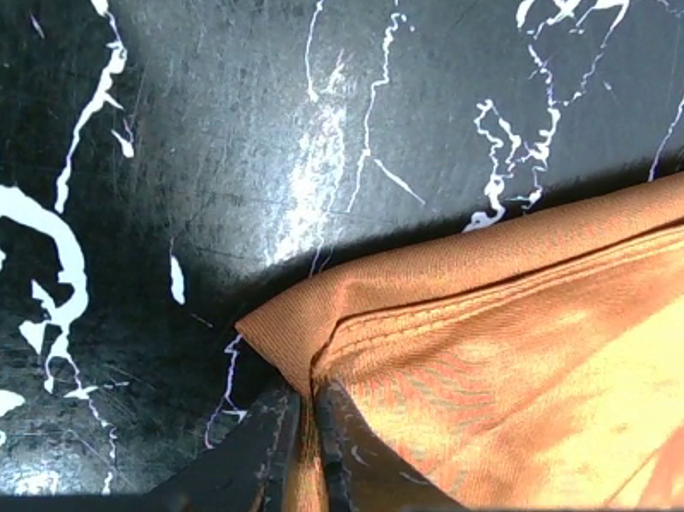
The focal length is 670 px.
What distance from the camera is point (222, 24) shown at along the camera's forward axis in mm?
109

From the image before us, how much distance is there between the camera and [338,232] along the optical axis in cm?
13.8

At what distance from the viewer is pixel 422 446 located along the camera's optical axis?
0.177 m

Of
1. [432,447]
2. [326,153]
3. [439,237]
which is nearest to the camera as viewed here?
[326,153]

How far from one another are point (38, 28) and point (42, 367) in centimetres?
5.9

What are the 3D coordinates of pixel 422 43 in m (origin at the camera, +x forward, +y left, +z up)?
(0.128, -0.015, 0.039)

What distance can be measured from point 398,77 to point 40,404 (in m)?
0.091

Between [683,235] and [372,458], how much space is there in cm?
12.6

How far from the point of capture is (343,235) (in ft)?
0.454

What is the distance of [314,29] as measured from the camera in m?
0.117

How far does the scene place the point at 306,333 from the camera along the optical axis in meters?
0.138

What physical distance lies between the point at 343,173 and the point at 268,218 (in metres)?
0.017

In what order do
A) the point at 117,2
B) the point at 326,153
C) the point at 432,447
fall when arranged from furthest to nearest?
the point at 432,447 > the point at 326,153 > the point at 117,2

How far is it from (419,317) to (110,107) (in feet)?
0.261

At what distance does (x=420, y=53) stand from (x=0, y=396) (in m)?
0.100

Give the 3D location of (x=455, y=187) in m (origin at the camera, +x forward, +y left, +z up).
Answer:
(0.147, -0.024, 0.015)

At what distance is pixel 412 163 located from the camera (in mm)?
139

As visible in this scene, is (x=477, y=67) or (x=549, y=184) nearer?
(x=477, y=67)

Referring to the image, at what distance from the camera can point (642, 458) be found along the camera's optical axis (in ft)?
0.782

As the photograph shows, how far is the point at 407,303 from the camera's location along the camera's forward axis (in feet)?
0.494

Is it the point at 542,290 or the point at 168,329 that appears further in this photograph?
the point at 542,290

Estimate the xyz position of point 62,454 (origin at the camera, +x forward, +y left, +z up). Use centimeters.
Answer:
(12.9, 5.6, -4.0)
